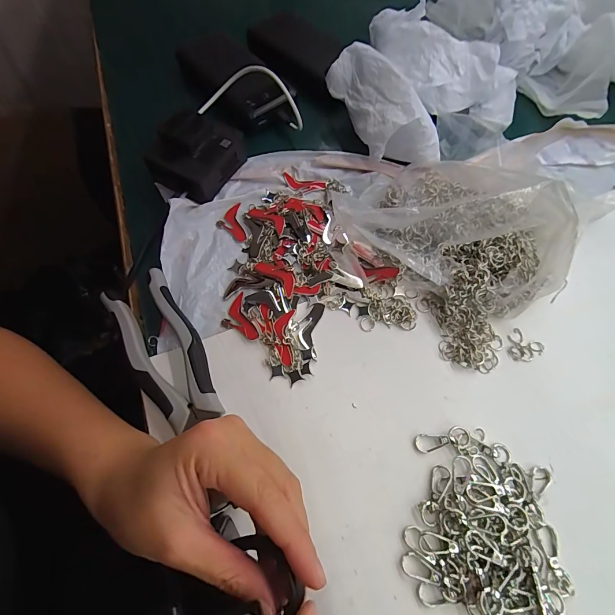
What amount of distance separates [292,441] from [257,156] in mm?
292

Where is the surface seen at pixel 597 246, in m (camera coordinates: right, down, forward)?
(0.275, -0.058, 0.327)

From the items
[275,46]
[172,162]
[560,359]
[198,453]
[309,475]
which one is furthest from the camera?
[275,46]

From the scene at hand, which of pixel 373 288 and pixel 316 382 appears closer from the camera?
pixel 316 382

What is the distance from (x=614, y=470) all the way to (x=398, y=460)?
0.511 feet

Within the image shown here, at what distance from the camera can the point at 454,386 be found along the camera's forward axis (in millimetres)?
278

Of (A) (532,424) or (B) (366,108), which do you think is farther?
(B) (366,108)

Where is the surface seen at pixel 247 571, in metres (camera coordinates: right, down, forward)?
(-0.028, 0.125, 0.163)

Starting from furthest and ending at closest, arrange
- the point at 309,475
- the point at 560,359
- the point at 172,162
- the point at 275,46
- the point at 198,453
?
the point at 275,46, the point at 172,162, the point at 560,359, the point at 309,475, the point at 198,453

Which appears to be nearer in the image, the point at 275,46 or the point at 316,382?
the point at 316,382

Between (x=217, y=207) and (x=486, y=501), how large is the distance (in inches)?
13.17

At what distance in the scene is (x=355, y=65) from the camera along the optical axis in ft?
1.17

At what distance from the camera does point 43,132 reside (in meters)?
0.73

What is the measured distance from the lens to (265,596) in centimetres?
15.9

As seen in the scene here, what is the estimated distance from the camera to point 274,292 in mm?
303

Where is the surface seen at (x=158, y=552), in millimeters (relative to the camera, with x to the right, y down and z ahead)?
(-69, 114, 160)

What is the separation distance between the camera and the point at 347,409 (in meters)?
0.27

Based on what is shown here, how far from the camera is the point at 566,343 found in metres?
0.29

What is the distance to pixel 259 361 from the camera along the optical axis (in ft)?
0.93

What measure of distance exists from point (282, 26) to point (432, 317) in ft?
1.40

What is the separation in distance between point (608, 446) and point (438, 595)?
167mm

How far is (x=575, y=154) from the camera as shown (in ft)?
1.24

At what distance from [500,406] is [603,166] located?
304 mm
